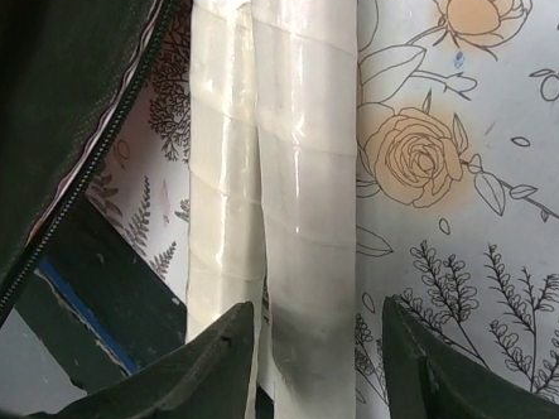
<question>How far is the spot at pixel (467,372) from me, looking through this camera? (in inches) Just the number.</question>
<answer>3.4</answer>
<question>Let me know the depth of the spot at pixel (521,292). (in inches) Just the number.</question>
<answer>4.9</answer>
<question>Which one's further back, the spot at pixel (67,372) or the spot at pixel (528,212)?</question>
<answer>spot at pixel (67,372)</answer>
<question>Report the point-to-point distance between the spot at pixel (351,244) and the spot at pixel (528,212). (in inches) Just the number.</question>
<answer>1.8</answer>
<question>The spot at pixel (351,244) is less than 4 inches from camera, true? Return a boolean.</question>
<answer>False</answer>
